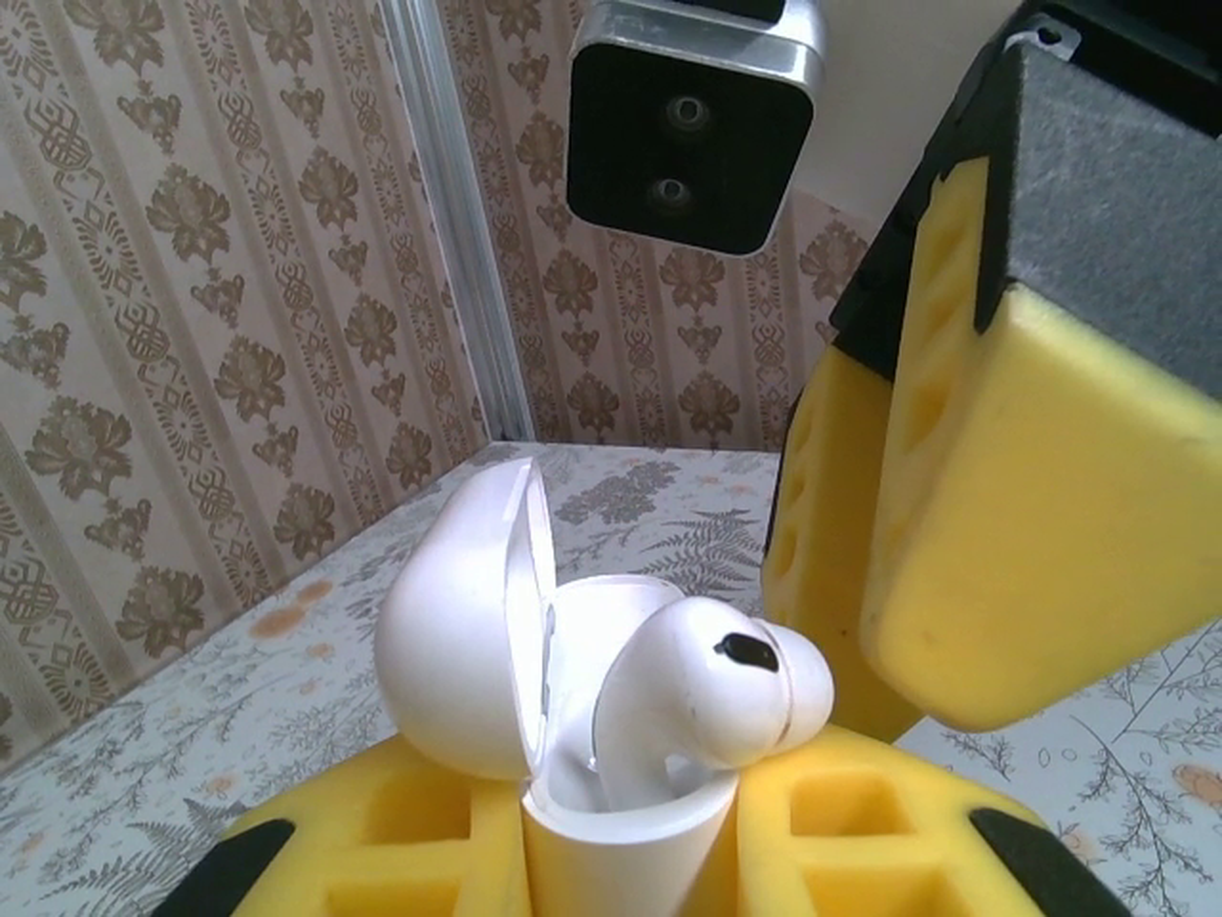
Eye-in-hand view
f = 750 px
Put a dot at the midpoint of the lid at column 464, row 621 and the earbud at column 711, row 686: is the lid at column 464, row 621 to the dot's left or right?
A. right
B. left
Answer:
B.
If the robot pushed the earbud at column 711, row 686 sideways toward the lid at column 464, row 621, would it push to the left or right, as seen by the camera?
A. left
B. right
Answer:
A.
